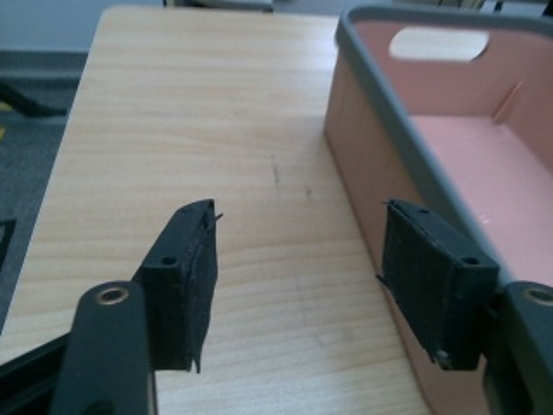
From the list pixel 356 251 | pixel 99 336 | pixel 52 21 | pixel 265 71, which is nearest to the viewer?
pixel 99 336

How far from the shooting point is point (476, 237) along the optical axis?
4.51 inches

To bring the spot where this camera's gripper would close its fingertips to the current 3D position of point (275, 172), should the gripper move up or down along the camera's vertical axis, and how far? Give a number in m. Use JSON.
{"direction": "up", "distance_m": 0.033}

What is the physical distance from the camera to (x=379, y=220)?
0.214 m

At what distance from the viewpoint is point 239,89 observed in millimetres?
336

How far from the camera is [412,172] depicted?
16.5cm

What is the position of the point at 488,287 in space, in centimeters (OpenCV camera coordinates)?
(4.0, 1.5, 7.3)

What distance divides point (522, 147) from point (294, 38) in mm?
252

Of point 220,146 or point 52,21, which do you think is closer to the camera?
point 220,146

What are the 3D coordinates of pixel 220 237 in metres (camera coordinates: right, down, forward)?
(-0.034, 0.018, 0.225)

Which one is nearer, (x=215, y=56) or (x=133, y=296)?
(x=133, y=296)

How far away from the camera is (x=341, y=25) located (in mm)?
241

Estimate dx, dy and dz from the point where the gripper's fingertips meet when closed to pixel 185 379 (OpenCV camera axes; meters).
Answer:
(-0.046, 0.071, 0.055)

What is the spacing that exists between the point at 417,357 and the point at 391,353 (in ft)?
0.043

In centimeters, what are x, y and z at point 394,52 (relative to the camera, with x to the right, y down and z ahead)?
(13.3, -17.5, 42.9)

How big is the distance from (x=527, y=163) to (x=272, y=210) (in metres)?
0.223

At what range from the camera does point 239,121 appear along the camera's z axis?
30.3cm

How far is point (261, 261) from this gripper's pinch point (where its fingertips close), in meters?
0.107

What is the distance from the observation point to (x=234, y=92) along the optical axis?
13.01 inches

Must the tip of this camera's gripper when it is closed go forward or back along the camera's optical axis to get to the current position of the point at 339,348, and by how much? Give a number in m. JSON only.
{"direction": "forward", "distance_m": 0.076}

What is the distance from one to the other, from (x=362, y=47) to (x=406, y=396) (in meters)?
0.187

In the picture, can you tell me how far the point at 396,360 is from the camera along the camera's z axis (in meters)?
0.190

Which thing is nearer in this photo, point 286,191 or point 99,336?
point 99,336

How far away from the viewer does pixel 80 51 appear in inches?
50.25

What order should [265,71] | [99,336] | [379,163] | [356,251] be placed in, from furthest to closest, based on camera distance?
[265,71], [356,251], [379,163], [99,336]

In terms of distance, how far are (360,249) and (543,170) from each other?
0.187m

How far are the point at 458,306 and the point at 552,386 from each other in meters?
0.023
